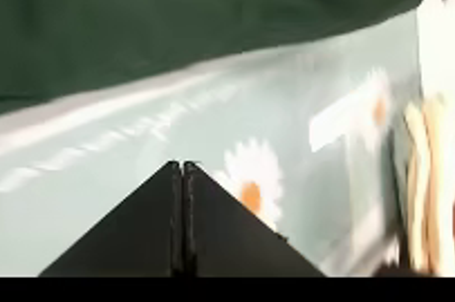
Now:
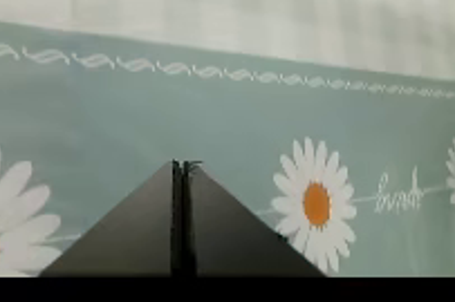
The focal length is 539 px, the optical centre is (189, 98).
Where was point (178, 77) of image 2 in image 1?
[104, 150]
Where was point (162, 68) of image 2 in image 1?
[86, 149]
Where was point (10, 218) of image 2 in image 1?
out of view
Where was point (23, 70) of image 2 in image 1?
out of view
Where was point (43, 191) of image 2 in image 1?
out of view
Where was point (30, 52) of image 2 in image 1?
out of view
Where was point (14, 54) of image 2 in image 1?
out of view
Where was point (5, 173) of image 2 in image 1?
out of view
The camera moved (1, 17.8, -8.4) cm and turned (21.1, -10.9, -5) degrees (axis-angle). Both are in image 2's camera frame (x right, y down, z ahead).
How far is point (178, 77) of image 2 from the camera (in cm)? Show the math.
Match in image 1: (104, 150)
Lens distortion: small
Without the rotation = (104, 150) rotated by (-21.1, 10.9, 5) degrees = (191, 362)
Shift in y = 362 - 77 = 285 px
Pixels from centre = 362 - 98 = 264 px
Depth = (focal length * move down - pixels from centre * move ahead) / shift = (539 * 17.8 - 264 * (-8.4)) / 285 = (9594.2 - (-2217.6)) / 285 = 11811.8 / 285 = 41.4 cm
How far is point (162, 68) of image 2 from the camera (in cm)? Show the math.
Match in image 1: (86, 149)
Lens distortion: small
Without the rotation = (86, 149) rotated by (-21.1, 10.9, 5) degrees = (172, 358)
Shift in y = 358 - 68 = 290 px
Pixels from centre = 358 - 98 = 260 px
Depth = (focal length * move down - pixels from centre * move ahead) / shift = (539 * 17.8 - 260 * (-8.4)) / 290 = (9594.2 - (-2184)) / 290 = 11778.2 / 290 = 40.6 cm
